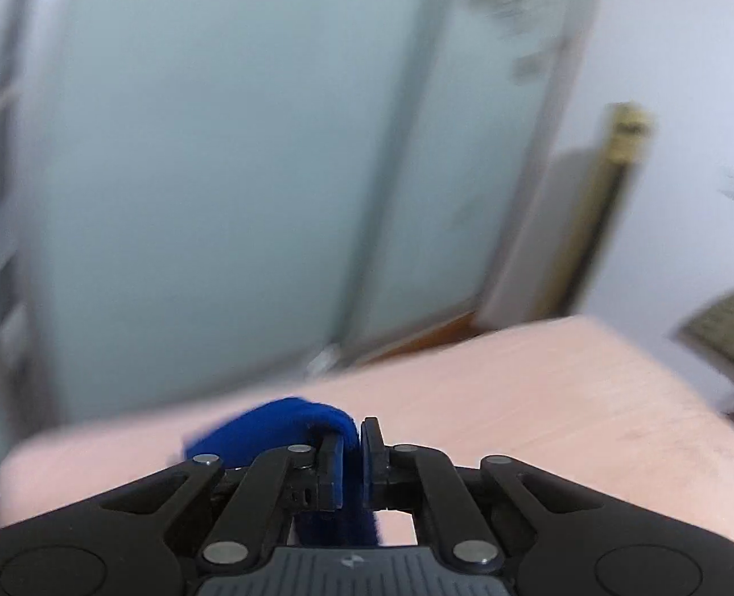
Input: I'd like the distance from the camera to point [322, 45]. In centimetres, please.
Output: 52.3 cm
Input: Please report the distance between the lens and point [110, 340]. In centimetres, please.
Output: 50.8 cm
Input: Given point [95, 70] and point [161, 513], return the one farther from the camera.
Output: point [95, 70]
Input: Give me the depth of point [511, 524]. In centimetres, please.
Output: 6.9 cm
